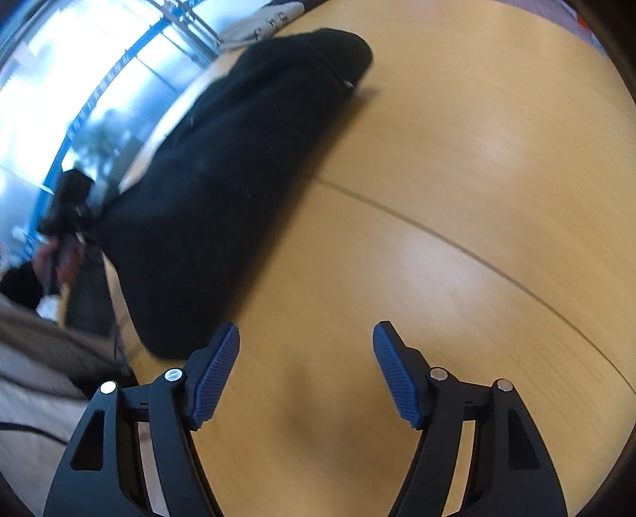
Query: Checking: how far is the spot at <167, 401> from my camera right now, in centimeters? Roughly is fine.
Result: Roughly 6 centimeters.
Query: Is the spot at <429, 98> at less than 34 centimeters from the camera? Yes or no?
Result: Yes.
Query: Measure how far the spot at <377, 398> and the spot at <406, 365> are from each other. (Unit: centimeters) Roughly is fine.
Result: Roughly 9 centimeters.
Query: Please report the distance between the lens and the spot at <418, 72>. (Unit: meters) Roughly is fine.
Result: Roughly 0.21 meters.
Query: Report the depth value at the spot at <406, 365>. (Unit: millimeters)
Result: Roughly 83 millimeters.
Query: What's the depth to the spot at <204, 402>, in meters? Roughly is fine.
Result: Roughly 0.07 meters.
